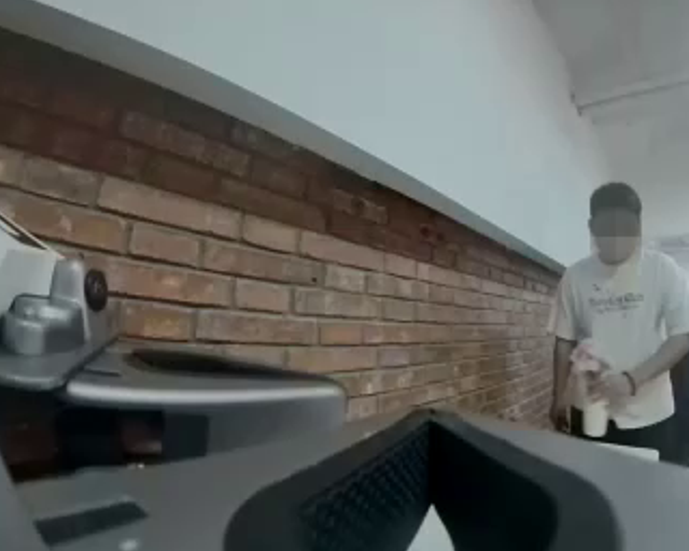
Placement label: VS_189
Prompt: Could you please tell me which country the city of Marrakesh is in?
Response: Morocco

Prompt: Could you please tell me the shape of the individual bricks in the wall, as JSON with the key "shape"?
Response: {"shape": "rectangular"}

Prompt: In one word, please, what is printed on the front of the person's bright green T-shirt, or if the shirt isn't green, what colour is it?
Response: White

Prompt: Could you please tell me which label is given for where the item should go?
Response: The item should go to the place labelled VS_189.

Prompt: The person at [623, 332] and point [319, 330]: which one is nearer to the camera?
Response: point [319, 330]

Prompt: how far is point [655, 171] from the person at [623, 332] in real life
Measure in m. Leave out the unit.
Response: 2.858

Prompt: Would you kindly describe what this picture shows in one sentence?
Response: A person in a pale T-shirt stands beside a long wall while holding something in their hands, with grey and black equipment in the foreground.

